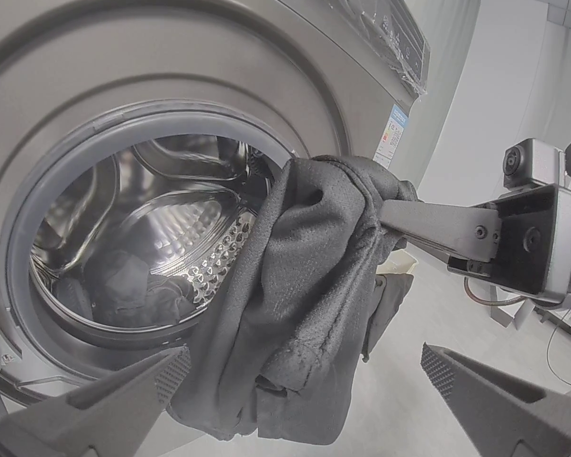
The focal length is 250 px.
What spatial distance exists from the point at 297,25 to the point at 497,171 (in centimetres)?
241.9

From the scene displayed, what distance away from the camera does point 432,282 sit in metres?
1.625

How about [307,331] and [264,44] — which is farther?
[264,44]

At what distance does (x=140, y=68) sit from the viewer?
0.407 ft

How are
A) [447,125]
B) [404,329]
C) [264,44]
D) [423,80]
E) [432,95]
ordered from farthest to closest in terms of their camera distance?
[447,125] > [432,95] > [404,329] > [423,80] > [264,44]

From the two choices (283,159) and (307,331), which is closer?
(307,331)

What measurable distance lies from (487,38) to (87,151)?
10.081 feet

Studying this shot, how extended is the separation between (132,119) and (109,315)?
0.350 meters

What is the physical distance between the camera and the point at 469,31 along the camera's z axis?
1532 millimetres

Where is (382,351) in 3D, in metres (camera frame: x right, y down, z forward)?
(0.372, 0.482, 0.860)

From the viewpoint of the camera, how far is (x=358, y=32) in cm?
19.4

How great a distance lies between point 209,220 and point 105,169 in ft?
0.841

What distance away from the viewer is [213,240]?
583 mm

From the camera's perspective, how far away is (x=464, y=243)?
109 mm

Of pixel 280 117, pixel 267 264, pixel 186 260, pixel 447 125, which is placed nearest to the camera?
pixel 267 264

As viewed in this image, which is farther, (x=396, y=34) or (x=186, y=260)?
(x=186, y=260)

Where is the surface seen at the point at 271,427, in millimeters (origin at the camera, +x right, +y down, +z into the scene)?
(-12, 141, 146)

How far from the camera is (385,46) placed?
0.720 ft

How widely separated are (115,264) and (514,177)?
545 millimetres

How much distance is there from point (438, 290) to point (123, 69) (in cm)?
190.9

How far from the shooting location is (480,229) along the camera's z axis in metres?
0.107

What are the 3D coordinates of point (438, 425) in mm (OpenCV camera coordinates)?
(483, 643, 572)

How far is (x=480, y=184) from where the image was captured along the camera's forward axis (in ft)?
5.927
